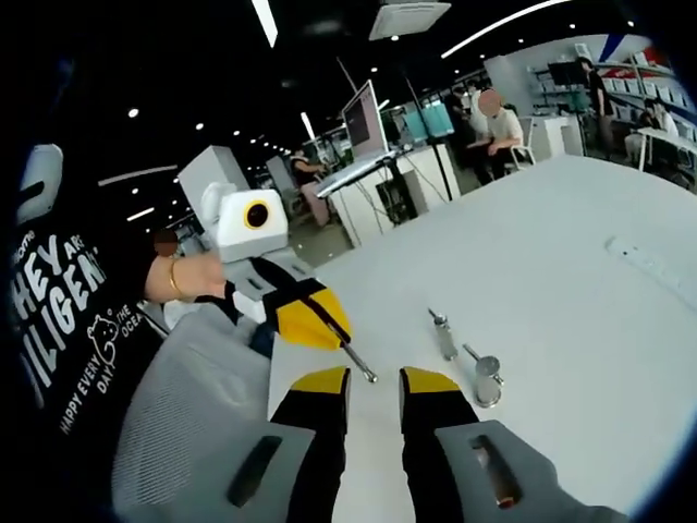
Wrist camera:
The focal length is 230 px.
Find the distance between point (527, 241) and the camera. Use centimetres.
33.1 centimetres
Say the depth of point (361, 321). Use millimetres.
352 millimetres
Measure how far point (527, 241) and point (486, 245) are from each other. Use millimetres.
81 millimetres
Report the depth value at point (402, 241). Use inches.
20.6 inches
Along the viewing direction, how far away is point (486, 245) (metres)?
0.376 metres
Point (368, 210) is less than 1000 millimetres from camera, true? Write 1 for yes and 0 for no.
0
